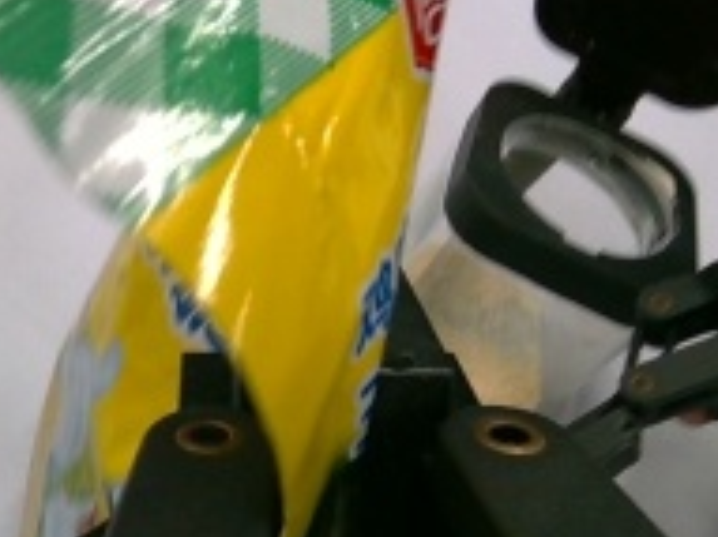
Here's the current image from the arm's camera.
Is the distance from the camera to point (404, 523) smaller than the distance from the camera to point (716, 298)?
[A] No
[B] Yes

B

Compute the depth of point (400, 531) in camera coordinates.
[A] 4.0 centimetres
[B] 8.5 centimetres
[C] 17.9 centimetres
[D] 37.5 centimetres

B

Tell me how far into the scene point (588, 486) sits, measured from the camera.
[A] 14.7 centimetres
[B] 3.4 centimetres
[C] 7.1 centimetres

C

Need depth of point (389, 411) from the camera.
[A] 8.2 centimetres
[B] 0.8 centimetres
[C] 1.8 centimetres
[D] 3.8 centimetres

A

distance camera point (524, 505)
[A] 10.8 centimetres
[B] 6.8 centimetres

B

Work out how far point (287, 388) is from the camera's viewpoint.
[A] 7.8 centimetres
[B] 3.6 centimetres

A

